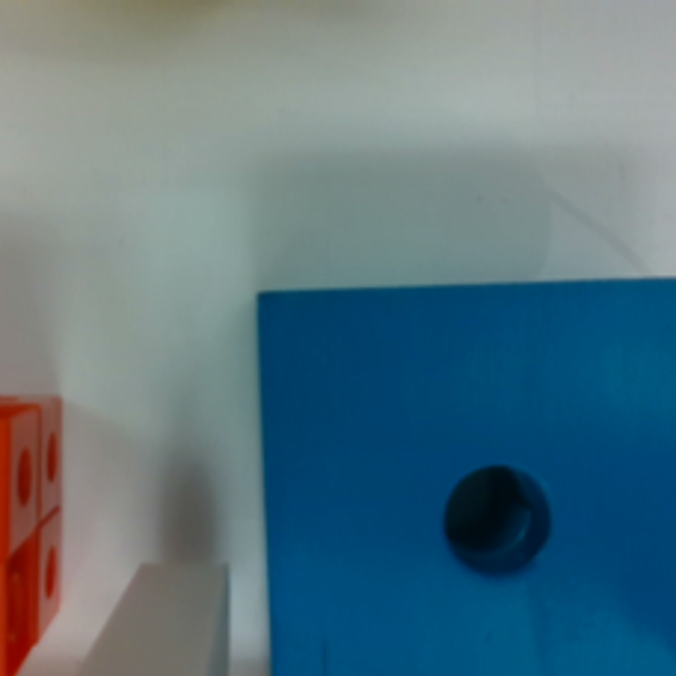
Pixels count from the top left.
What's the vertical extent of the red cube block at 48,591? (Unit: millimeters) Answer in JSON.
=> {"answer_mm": 15}
